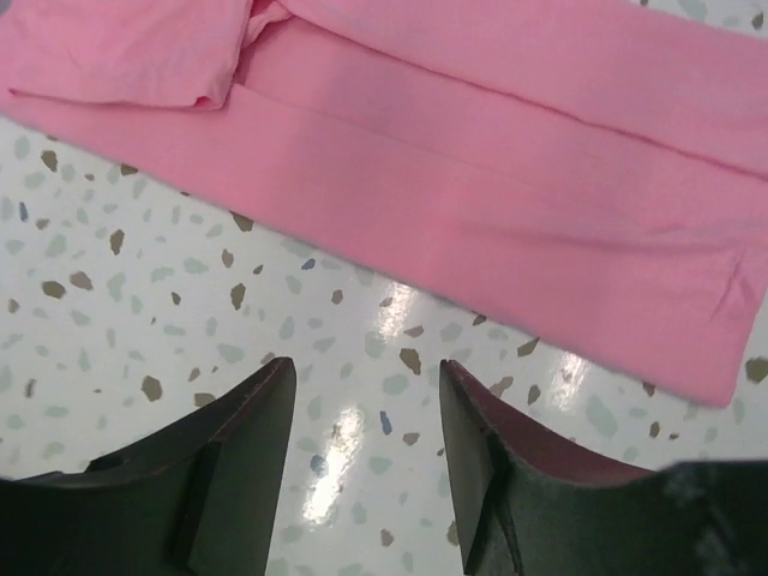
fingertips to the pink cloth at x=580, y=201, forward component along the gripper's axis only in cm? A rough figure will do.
18
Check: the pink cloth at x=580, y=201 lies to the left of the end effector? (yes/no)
no
